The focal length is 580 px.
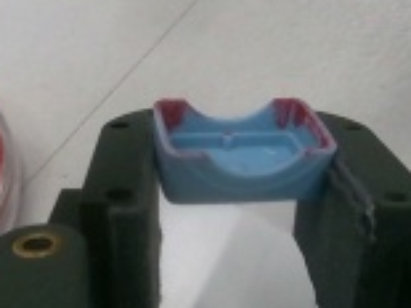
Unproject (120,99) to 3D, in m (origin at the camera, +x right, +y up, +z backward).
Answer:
(-0.025, 0.016, -0.173)

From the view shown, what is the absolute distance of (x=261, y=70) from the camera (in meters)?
0.179

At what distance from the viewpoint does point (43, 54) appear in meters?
0.185

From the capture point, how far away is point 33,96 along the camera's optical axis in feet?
0.571

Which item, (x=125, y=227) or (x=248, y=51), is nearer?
(x=125, y=227)

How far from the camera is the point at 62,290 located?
0.211 ft

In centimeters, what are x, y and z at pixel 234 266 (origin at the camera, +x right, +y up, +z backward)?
(0.7, -2.7, -13.8)

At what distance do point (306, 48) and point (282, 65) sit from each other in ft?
0.034

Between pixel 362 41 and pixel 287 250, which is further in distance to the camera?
pixel 362 41

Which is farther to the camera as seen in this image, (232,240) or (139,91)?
(139,91)

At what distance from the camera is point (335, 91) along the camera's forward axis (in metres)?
0.173

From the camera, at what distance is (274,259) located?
139mm

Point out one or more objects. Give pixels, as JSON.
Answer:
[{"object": "small blue plastic shell", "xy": [239, 150]}]

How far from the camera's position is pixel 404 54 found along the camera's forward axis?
0.598 ft

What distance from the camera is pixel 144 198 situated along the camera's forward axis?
0.076 m

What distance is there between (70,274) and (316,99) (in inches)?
4.66

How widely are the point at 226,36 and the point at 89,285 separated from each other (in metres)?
0.132

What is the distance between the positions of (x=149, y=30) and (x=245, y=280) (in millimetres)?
93
